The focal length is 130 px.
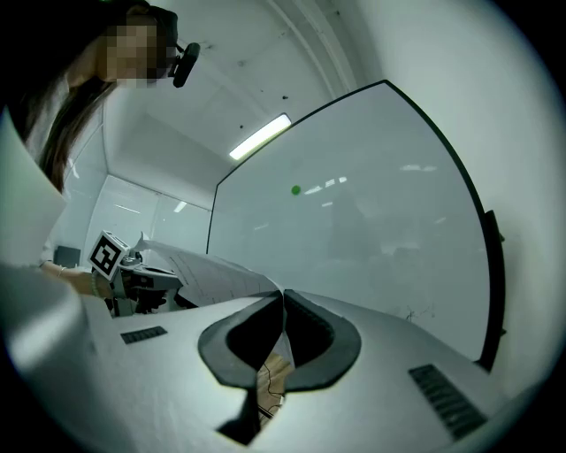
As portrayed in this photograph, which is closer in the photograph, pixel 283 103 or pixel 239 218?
pixel 239 218

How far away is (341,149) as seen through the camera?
364mm

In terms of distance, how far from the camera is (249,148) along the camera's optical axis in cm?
202.1

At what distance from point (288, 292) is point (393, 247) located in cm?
26.1

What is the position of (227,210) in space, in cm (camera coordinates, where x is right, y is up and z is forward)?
(-33.3, 8.5, 75.1)

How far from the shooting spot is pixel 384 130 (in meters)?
0.28

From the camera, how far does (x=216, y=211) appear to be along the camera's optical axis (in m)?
0.87

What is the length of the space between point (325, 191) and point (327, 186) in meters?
0.02

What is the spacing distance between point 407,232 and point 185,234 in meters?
3.24

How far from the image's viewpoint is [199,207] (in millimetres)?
2786

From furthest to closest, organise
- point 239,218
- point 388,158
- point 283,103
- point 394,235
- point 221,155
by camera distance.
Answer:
point 221,155, point 283,103, point 239,218, point 388,158, point 394,235

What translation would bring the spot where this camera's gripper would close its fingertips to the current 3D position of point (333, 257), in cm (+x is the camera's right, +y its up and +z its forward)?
(12.8, -2.6, 20.2)

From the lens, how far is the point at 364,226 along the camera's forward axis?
280 millimetres

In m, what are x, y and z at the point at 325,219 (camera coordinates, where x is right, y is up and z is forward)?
(0.112, 0.013, 0.348)

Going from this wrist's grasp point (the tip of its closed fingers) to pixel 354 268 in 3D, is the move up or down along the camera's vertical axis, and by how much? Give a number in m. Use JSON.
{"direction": "down", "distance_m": 0.046}

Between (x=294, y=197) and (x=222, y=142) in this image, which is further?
(x=222, y=142)

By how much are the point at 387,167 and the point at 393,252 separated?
20.7 cm

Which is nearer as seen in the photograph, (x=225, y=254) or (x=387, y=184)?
(x=387, y=184)

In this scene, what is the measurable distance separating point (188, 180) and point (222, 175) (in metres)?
0.97

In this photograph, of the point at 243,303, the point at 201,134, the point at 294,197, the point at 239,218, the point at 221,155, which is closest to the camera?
the point at 243,303

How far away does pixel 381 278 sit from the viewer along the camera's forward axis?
23.0 centimetres

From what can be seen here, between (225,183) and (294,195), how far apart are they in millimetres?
646

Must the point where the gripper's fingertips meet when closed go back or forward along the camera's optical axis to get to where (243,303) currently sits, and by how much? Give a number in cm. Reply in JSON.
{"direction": "back", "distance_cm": 2.9}

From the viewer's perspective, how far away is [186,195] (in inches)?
100.80

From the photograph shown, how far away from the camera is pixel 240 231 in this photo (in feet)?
1.99

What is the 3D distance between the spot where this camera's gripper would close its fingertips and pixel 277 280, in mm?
318

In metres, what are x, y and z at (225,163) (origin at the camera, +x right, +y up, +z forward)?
(-1.683, 1.779, 3.491)
